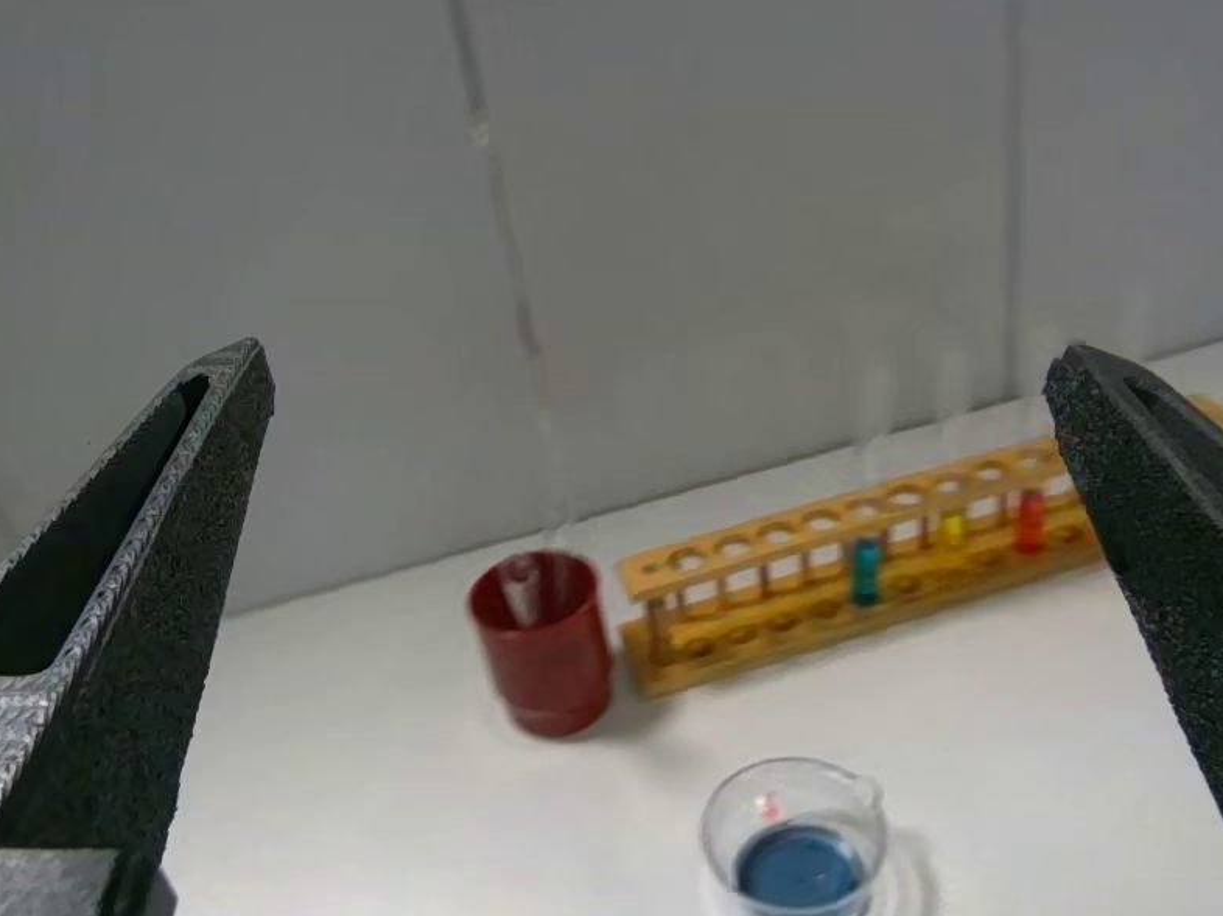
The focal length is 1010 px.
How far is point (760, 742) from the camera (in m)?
0.574
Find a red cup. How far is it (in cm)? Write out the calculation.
Position in the image: (550, 661)
Endpoints: (487, 664), (603, 625)
Span in the image = sqrt((603 - 487)^2 + (664 - 625)^2) = 122 px
True span: about 7.1 cm
Distance = focal length * true span / span in the image = 1010 * 7.1 / 122 = 58.8 cm
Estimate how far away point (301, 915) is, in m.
0.530
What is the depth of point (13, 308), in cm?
66.6
